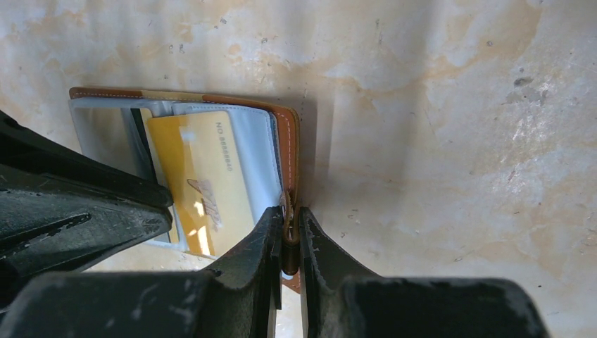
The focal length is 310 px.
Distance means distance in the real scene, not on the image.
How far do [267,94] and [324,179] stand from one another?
0.158 feet

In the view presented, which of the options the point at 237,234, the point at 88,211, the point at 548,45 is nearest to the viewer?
the point at 548,45

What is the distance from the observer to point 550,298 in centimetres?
12.4

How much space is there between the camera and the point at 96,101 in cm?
17.2

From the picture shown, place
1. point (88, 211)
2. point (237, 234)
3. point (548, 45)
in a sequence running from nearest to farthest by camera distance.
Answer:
point (548, 45) < point (88, 211) < point (237, 234)

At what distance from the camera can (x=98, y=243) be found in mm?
152

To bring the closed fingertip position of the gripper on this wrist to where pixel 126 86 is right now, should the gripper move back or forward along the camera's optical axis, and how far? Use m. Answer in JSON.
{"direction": "forward", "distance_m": 0.025}

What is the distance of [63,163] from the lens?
13.8 cm

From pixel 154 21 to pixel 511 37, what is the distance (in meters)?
0.15

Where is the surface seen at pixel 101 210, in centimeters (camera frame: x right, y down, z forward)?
(-9.4, 1.8, 14.3)

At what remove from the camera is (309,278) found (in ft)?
0.22

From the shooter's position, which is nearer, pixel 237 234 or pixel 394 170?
pixel 394 170

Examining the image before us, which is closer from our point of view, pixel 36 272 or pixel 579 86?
pixel 579 86

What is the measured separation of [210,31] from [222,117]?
4.1 cm

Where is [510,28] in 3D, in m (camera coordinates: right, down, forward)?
(0.070, -0.047, 0.099)

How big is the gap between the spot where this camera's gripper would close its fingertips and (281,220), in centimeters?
2.4

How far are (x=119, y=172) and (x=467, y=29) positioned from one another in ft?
0.56

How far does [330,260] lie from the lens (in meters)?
0.08

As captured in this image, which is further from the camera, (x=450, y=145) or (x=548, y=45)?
(x=450, y=145)

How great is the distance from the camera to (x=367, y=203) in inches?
5.56

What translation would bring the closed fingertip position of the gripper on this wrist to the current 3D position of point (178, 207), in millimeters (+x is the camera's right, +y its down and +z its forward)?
(-66, 1, 28)

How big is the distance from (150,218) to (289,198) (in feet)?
0.27

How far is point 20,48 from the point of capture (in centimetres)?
19.9

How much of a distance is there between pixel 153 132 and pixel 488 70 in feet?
0.51

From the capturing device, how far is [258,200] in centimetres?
15.0

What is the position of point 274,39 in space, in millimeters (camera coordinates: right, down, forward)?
(-11, -57, 131)

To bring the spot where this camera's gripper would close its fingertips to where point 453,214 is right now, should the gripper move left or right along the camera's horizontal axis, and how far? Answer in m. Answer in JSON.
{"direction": "right", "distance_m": 0.069}
